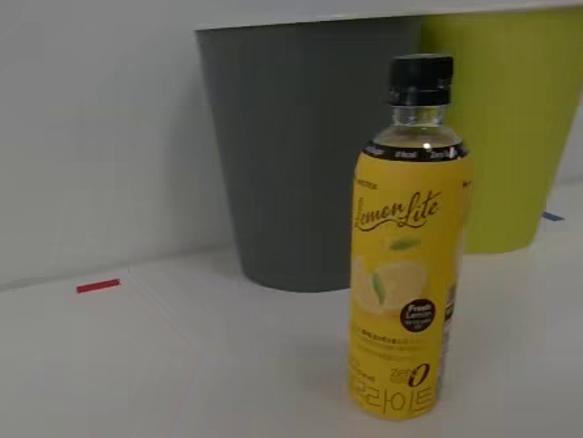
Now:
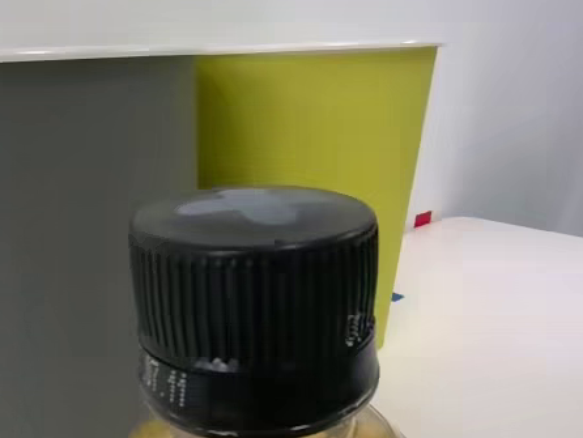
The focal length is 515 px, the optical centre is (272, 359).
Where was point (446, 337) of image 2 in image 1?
out of view
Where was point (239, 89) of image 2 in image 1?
[446, 36]
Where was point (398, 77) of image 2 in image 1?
[563, 26]
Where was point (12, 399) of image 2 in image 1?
[287, 205]
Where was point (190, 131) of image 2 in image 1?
hidden
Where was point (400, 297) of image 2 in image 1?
[559, 219]
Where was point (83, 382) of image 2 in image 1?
[325, 200]
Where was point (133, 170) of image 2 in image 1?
[375, 78]
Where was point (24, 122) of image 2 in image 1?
[330, 49]
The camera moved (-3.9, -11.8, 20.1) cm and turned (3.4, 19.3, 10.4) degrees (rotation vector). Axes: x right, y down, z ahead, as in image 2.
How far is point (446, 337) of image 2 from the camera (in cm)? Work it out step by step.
Same point in image 1: out of view, so can't triangulate
Estimated depth ≈ 46.1 cm
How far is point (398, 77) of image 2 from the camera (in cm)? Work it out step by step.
Same point in image 1: (563, 26)
Lens distortion: small
Without the rotation = (563, 26) rotated by (-3.4, -19.3, -10.4) degrees = (308, 71)
Parallax in x = 308 - 398 = -90 px
Pixels from centre = 308 - 272 = 36 px
Depth = (focal length · move right - pixels from centre · move ahead) / parallax = (515 · (-3.9) - 36 · 20.1) / (-90) = (-2008.5 - 723.6) / (-90) = -2732.1 / (-90) = 30.4 cm
